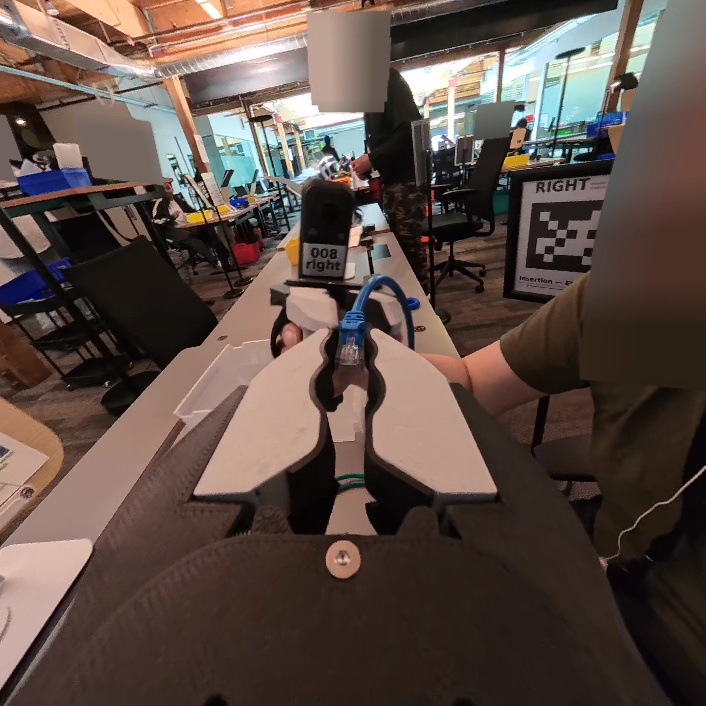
> Give the depth of the grey table at (114, 473) relative to the camera. I need it in m.
0.52
> What's the depth of the surface at (79, 240) in this frame (m)?
2.42
> Tell me the distance from the viewpoint to the surface at (579, 52). I need it in m.
4.52
> Of the surface at (533, 487) and the surface at (191, 15), which has the smaller depth?
surface at (533, 487)
> For this photo, is the surface at (286, 326) or the surface at (40, 414) closer to the camera?
surface at (286, 326)
> For this image, determine the depth of the surface at (74, 461). I need it in m.
1.58
